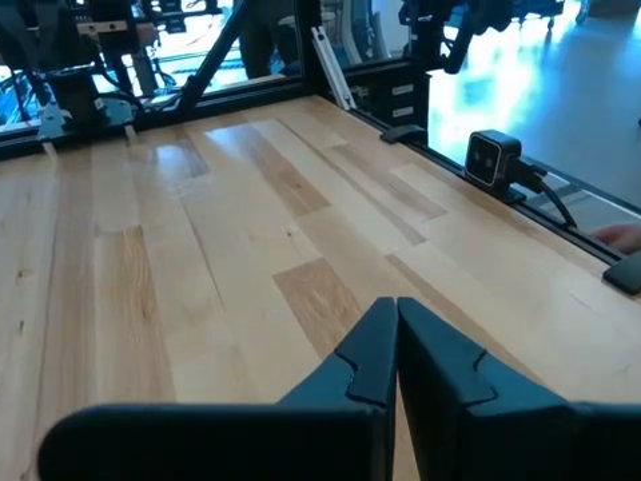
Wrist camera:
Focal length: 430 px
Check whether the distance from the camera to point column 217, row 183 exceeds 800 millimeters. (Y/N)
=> N.
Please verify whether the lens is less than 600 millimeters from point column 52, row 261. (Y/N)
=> Y.
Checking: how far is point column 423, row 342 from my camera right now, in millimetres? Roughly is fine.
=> 77 millimeters.
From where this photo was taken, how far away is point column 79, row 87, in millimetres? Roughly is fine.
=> 659 millimeters.
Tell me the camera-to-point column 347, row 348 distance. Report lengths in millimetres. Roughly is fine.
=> 76 millimeters.
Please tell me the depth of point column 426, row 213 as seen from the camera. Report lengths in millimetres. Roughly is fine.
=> 423 millimeters.
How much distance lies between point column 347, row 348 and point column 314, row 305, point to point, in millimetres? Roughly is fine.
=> 259 millimeters.
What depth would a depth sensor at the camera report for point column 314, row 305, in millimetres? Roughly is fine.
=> 333 millimeters.
